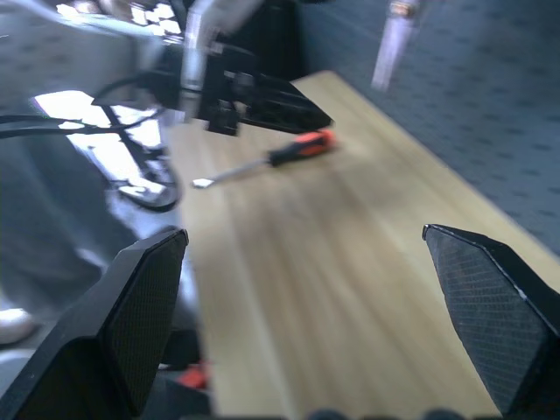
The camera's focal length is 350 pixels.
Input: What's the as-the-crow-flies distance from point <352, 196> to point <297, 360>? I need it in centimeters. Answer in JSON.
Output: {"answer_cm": 17.6}
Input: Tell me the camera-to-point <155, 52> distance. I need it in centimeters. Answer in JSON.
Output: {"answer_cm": 24.9}
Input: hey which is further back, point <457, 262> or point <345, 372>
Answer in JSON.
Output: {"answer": "point <345, 372>"}
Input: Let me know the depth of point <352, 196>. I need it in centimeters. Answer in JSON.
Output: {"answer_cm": 36.3}
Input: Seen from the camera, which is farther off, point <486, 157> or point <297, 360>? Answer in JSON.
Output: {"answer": "point <486, 157>"}
